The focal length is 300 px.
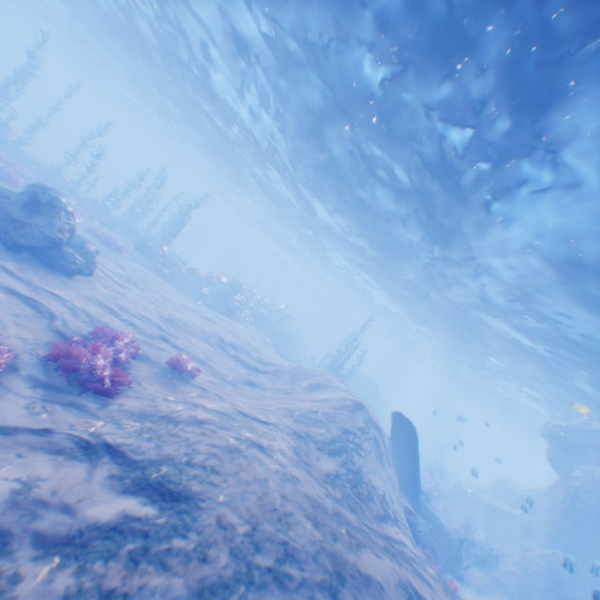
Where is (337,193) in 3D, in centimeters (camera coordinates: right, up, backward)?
(261, 730, -2059)

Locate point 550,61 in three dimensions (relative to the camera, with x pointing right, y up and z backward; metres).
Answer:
(5.93, 5.64, -7.09)

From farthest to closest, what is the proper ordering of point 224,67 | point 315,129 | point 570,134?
point 224,67 → point 315,129 → point 570,134

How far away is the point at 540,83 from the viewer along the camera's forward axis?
759cm

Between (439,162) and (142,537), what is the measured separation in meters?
14.1

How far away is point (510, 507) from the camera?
2203 cm

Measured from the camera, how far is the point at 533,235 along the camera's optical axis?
468 inches

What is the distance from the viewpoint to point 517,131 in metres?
8.97

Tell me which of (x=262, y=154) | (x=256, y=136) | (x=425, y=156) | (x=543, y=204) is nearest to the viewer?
(x=543, y=204)

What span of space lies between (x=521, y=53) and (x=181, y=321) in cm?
1590

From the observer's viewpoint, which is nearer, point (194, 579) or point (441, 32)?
point (194, 579)

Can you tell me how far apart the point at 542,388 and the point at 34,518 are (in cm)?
3197

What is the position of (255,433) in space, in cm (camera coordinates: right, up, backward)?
(-109, -328, -738)

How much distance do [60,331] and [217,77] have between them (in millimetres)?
18022

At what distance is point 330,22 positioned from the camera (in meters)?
10.1

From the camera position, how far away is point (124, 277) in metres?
16.6

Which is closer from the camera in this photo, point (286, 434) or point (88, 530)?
point (88, 530)

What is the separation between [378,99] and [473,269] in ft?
34.5

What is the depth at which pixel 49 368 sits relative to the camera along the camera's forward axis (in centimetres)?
643

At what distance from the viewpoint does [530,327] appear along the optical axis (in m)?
18.0

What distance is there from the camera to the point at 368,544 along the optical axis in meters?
5.28

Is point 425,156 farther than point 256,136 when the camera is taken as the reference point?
No

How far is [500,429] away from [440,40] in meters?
68.7
